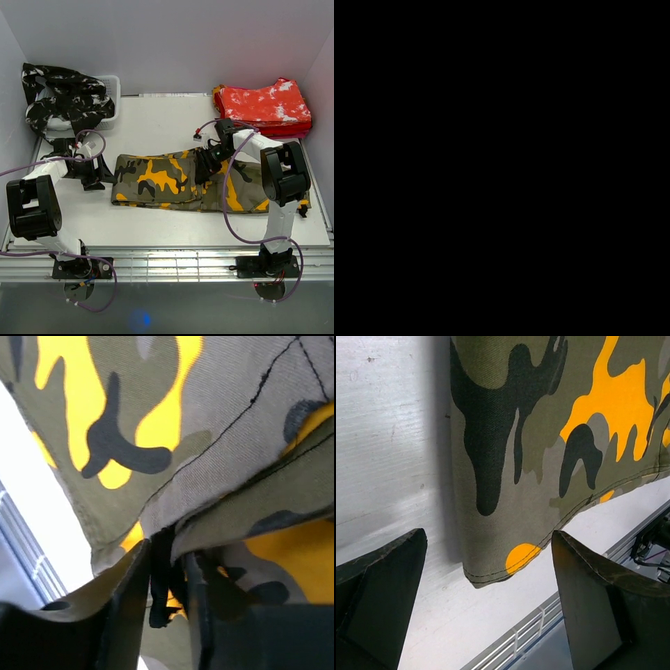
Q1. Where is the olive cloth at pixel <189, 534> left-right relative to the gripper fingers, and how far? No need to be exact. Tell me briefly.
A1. 1 centimeter to the right, more or less.

